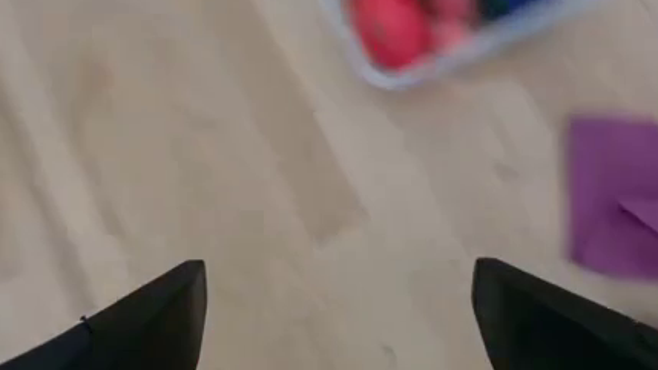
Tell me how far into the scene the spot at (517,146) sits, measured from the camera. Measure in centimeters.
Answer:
36.4 cm
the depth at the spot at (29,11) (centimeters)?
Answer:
42.8 cm
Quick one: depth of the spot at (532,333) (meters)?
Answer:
0.085 m
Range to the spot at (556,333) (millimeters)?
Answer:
79 mm
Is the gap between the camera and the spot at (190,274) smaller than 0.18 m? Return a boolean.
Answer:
True
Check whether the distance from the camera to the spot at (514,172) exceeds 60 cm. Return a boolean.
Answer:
False
